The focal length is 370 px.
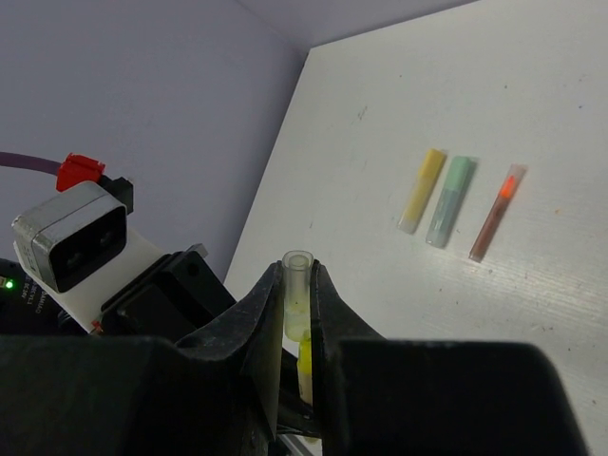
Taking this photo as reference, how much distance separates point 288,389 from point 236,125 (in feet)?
2.38

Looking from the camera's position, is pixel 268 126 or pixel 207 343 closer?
pixel 207 343

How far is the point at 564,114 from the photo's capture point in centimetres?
40.7

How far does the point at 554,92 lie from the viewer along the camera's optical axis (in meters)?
0.42

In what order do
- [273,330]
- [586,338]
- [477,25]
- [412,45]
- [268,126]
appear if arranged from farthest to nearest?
1. [268,126]
2. [412,45]
3. [477,25]
4. [586,338]
5. [273,330]

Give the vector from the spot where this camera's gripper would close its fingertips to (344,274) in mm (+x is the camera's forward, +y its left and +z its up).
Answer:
(431, -56, -56)

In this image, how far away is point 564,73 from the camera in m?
0.42

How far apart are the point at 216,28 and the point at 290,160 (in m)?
0.31

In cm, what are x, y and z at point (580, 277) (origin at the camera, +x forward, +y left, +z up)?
(35.5, -25.9, -5.0)

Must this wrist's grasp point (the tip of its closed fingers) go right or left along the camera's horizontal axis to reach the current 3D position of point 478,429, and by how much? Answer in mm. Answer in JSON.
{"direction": "right", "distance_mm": 18}

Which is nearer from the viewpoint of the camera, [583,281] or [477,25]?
[583,281]

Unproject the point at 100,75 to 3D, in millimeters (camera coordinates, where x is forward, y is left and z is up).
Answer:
(662, 379, 270)

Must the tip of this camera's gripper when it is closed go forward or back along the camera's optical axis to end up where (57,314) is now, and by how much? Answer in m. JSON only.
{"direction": "forward", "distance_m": 0.078}

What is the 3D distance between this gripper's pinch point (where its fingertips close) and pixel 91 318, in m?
0.12

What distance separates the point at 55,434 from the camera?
0.095 feet

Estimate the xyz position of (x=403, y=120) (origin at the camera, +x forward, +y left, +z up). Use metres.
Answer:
(0.579, -0.142, 0.164)

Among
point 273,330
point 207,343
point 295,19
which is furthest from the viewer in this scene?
point 295,19

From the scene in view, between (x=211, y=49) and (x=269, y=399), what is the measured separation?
0.82 meters

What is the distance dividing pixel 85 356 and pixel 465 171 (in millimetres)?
487

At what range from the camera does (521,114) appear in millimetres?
444

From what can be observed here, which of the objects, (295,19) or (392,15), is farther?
(295,19)

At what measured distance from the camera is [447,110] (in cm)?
52.3

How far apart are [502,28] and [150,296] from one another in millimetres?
546

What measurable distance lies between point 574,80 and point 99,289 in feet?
1.63

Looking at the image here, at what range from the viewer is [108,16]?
65.5 cm

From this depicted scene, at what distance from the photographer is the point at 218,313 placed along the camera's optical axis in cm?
20.9

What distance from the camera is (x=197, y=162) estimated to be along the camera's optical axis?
0.80m
